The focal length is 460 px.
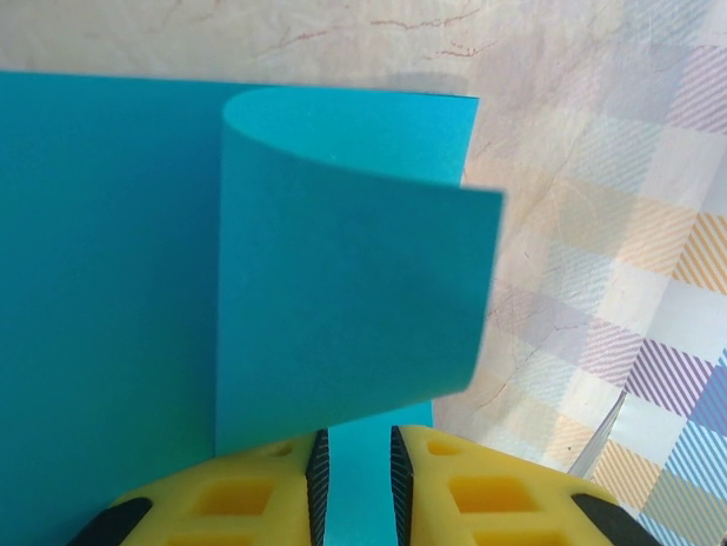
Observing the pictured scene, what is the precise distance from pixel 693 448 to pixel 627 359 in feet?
0.78

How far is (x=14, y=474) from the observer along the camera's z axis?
1.97 inches

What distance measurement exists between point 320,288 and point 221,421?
25 mm

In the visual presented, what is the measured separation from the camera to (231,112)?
54mm

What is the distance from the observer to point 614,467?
691 mm

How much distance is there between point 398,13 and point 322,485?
0.08m

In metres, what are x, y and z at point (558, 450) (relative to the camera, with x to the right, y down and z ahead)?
(0.151, 0.137, 0.359)

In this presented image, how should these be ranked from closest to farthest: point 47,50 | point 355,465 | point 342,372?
1. point 47,50
2. point 342,372
3. point 355,465

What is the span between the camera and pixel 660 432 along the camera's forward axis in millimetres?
637

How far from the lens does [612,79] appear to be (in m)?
0.15

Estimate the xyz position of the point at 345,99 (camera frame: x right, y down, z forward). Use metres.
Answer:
(-0.003, -0.025, 0.066)

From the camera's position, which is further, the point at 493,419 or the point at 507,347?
the point at 493,419

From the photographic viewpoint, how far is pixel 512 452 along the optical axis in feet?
0.79

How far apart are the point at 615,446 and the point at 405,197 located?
0.75 m

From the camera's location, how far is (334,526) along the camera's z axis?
4.24 inches

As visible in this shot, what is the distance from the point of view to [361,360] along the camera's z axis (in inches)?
3.40

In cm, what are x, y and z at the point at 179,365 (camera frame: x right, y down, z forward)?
(-2.5, 1.2, 6.1)

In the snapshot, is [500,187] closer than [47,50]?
No

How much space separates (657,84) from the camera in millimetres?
192

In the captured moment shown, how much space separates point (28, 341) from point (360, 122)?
51 mm

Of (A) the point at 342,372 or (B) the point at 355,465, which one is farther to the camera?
(B) the point at 355,465

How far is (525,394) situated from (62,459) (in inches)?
7.89

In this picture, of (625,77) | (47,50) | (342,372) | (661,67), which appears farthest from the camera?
(661,67)
